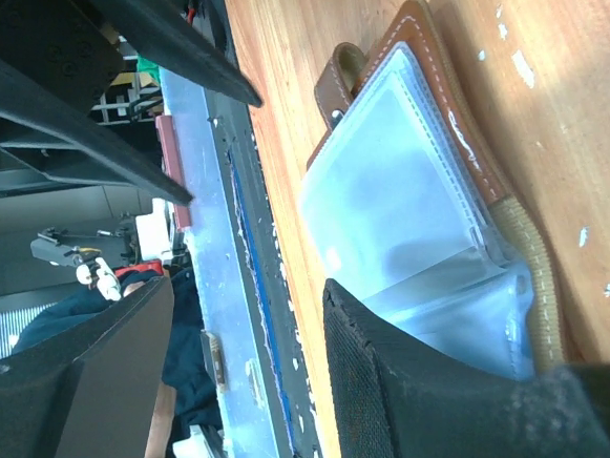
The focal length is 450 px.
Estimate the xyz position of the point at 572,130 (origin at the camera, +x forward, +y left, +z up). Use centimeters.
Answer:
(9.5, -5.3, 2.0)

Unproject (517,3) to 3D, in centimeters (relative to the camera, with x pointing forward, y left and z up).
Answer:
(10.2, -4.6, 4.9)

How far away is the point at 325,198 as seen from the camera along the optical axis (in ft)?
0.570

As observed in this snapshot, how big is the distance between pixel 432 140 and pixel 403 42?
0.030 metres

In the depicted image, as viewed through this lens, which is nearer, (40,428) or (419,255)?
(40,428)

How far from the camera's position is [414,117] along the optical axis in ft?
0.387

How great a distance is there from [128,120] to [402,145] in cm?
528.6

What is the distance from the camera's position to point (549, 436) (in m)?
0.037

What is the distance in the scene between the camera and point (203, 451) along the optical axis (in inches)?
36.65

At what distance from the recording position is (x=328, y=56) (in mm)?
189

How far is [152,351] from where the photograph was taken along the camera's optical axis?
4.59 inches

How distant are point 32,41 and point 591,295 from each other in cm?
18.8

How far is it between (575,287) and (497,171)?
1.17 inches

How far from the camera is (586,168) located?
0.307 ft

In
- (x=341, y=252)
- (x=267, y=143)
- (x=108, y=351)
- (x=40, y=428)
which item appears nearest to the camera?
(x=40, y=428)

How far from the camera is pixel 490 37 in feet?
0.361

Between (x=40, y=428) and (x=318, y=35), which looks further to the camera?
(x=318, y=35)

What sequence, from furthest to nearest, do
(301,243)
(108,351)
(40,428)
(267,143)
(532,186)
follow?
(267,143), (301,243), (532,186), (108,351), (40,428)

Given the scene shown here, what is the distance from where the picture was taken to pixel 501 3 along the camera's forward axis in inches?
4.16

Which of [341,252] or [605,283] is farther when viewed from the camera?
[341,252]

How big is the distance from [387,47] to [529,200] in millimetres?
60

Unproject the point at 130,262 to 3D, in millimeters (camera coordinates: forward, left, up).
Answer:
(1075, 429, -81)

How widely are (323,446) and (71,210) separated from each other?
3981 mm
